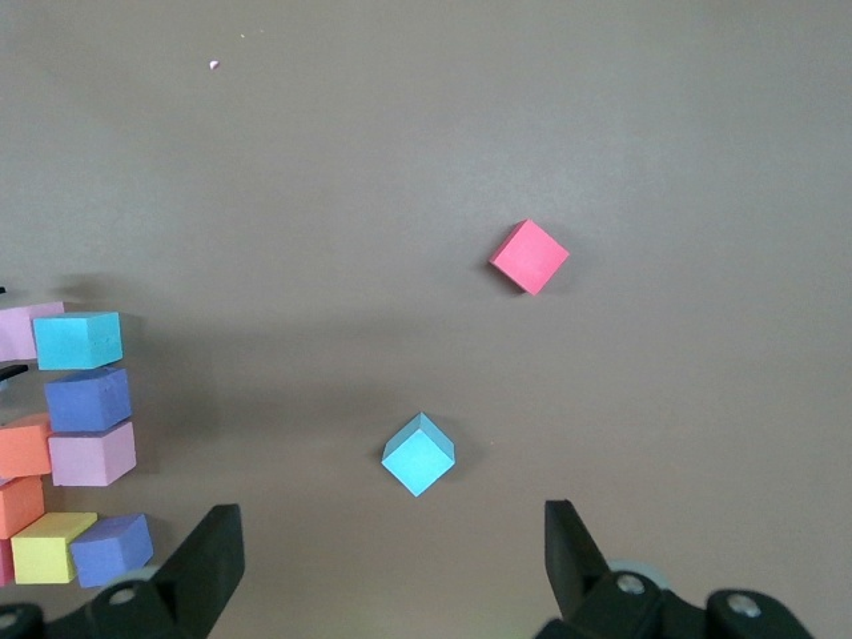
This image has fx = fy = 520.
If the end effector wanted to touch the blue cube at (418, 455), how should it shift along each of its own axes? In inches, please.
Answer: 0.1 inches right; 5.5 inches down; 16.0 inches forward.
